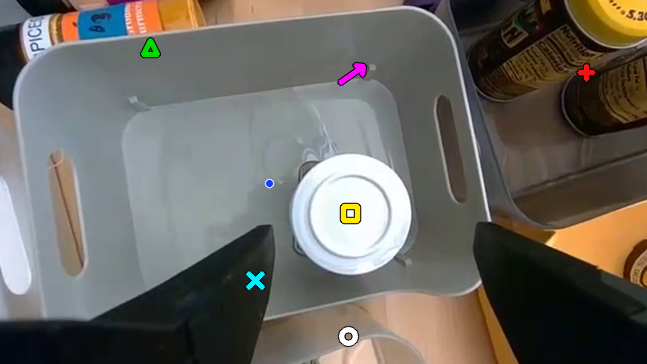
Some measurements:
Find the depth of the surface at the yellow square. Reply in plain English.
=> That's 0.138 metres.
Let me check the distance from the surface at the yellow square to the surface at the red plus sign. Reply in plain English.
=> roughly 0.228 metres
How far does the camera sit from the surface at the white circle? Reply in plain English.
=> 0.169 metres.
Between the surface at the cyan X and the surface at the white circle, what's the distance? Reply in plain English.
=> About 0.098 metres.
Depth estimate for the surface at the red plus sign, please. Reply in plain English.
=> 0.253 metres or so.
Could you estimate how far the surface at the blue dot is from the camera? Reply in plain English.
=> Looks like 0.243 metres.
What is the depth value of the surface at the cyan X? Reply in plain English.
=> Around 0.087 metres.
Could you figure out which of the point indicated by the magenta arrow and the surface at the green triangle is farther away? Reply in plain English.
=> The point indicated by the magenta arrow is further.
